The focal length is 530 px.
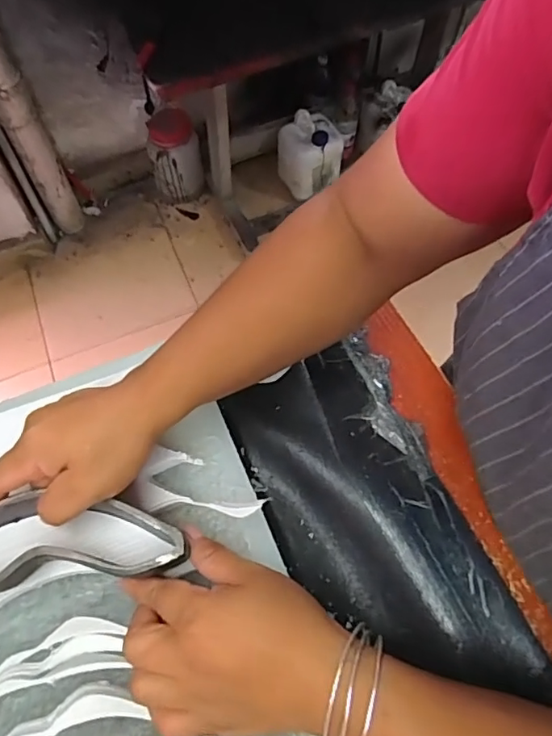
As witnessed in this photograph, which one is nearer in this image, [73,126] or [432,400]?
[432,400]

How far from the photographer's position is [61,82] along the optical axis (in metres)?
1.50

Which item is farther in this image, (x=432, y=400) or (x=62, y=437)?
(x=432, y=400)

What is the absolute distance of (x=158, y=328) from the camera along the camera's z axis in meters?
1.67

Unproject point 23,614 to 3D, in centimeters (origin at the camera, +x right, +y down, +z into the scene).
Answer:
(-17.6, 16.9, 35.4)

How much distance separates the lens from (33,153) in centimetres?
152.7

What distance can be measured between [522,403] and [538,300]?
0.05m

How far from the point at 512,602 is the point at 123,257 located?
1.68 m

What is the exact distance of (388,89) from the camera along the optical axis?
1.79m

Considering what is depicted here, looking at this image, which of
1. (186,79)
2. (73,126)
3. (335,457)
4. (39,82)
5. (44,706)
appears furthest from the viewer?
(73,126)

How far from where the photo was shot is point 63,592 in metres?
0.36

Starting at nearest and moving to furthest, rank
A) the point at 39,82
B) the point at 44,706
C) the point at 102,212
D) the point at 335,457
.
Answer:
the point at 44,706 → the point at 335,457 → the point at 39,82 → the point at 102,212

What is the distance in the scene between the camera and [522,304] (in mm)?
250

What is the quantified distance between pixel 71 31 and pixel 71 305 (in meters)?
0.80

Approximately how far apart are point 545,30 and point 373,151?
0.15m

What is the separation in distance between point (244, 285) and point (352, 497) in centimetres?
18.3

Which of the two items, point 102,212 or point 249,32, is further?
point 102,212

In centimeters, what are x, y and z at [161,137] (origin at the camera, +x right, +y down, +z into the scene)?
(-37.9, -75.3, 165.2)

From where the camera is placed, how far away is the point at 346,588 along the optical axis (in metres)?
0.40

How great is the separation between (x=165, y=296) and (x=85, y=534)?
4.789 feet

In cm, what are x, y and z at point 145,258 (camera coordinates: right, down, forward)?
(-46.6, -39.0, 180.6)

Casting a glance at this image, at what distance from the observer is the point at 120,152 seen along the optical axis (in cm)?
179.3

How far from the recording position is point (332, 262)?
353 millimetres
